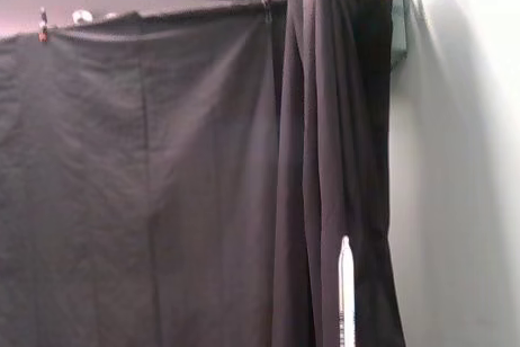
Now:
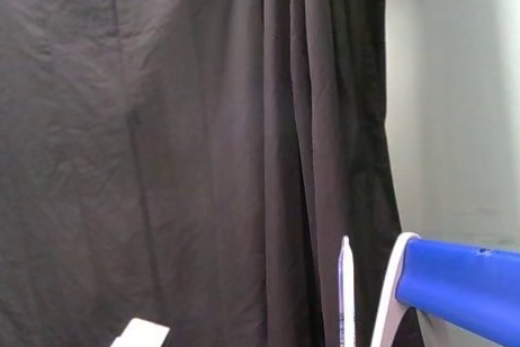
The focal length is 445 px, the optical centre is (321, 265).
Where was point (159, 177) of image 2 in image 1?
[173, 277]
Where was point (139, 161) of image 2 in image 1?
[155, 261]
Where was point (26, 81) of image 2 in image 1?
[59, 186]
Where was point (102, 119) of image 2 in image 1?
[125, 222]
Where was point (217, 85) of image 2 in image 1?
[234, 194]
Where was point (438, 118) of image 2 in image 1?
[438, 231]
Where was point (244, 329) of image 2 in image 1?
out of view
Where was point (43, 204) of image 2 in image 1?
[59, 298]
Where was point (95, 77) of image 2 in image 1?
[122, 184]
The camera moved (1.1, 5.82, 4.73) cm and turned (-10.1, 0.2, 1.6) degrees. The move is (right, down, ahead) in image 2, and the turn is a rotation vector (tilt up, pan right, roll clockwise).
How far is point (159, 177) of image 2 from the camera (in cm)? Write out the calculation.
Match in image 1: (173, 277)
Lens distortion: small
Corrected for the turn = (173, 277) rotated by (10.1, -0.2, -1.6) degrees = (169, 202)
Disparity in y = 202 - 177 = 25 px
Pixels from centre = 202 - 265 = -63 px
Depth = (focal length * move down - pixels from centre * move ahead) / disparity = (445 * 5.82 - (-63) * 4.73) / 25 = (2589.9 - (-297.99)) / 25 = 2887.89 / 25 = 115.5 cm
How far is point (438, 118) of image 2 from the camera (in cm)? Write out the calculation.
Match in image 1: (438, 231)
Lens distortion: small
Corrected for the turn = (438, 231) rotated by (10.1, -0.2, -1.6) degrees = (438, 147)
Disparity in y = 147 - 118 = 29 px
Pixels from centre = 147 - 265 = -118 px
Depth = (focal length * move down - pixels from centre * move ahead) / disparity = (445 * 5.82 - (-118) * 4.73) / 29 = (2589.9 - (-558.14)) / 29 = 3148.04 / 29 = 108.6 cm
